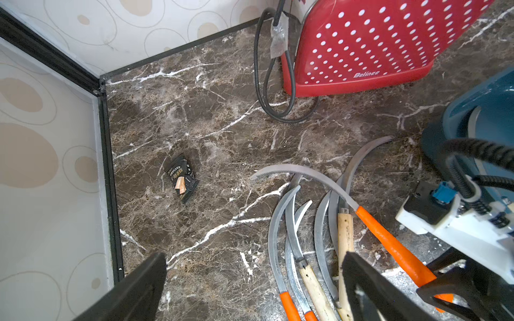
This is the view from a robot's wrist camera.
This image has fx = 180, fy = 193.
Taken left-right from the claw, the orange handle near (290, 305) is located 5.7 centimetres right.
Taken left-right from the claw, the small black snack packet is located 14.1 centimetres left.
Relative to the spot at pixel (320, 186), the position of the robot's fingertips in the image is lower.
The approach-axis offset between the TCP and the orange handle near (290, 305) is 9.7 centimetres.
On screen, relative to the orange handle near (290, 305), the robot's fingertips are higher.
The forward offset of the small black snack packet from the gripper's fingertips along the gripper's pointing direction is 23.3 centimetres.
